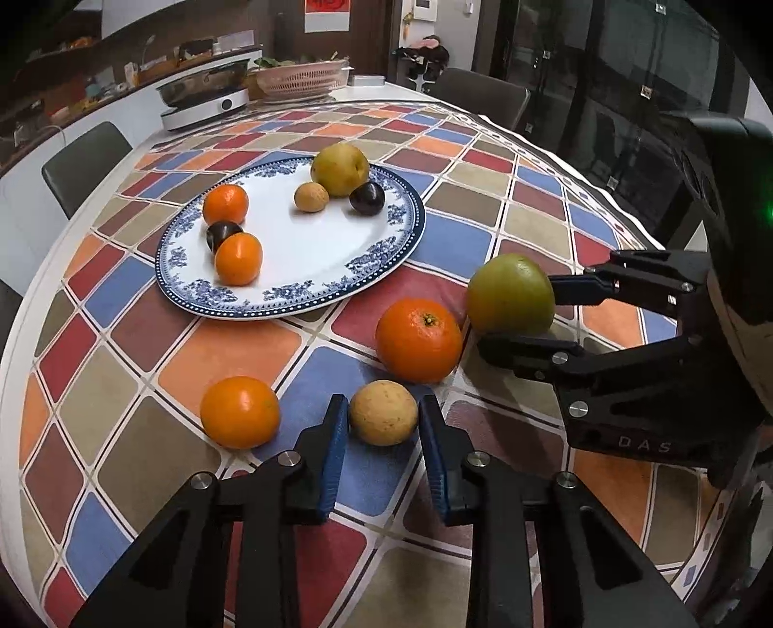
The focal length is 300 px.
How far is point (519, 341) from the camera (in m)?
0.126
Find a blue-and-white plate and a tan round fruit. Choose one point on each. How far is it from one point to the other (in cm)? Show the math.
Blue-and-white plate: pixel (320, 258), depth: about 19.2 cm
Tan round fruit: pixel (382, 410), depth: about 10.5 cm
Offset in the image plane: about 8.7 cm
Depth offset = 19.2 - 10.5 = 8.7 cm
Distance = sqrt(offset in the image plane^2 + depth offset^2) = sqrt(8.7^2 + 8.7^2) = 12.3 cm
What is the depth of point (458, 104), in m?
0.636
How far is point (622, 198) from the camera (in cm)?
89.6
